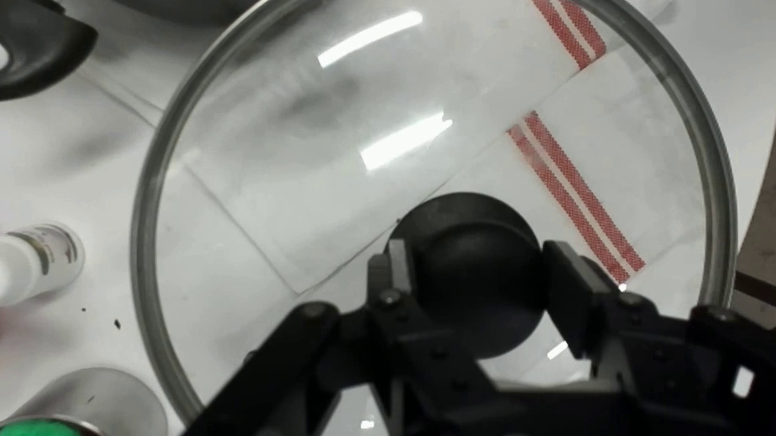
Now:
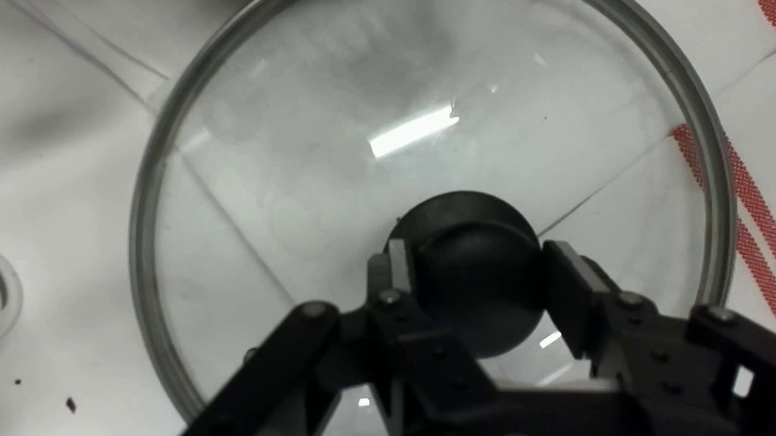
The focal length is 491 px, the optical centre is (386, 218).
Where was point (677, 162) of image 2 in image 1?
[512, 151]
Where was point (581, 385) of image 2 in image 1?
on the gripper
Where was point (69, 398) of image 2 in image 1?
[116, 319]
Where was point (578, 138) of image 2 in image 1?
[442, 138]
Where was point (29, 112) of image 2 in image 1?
[84, 138]
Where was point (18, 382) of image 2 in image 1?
[83, 309]
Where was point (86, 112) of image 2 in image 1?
[120, 136]
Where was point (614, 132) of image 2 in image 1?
[466, 133]
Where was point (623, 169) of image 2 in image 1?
[474, 157]
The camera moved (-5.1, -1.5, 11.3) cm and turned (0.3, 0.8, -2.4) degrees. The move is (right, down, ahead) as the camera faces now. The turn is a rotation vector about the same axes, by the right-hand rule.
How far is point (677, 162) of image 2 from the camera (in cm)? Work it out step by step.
In image 1: (512, 151)
Lens distortion: small
With the camera's turn undone = (512, 151) rotated by (-0.3, -0.8, 2.4) degrees = (507, 159)
Parallax in x = 507 - 677 = -170 px
Pixels from centre = 507 - 386 = 121 px
Depth = (focal length * move right - pixels from centre * move ahead) / parallax = (491 * (-5.1) - 121 * 11.3) / (-170) = (-2504.1 - 1367.3) / (-170) = -3871.4 / (-170) = 22.8 cm
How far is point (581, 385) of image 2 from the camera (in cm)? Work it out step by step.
In image 1: it moves with the camera, so can't triangulate
Depth by eye ≈ 10.1 cm
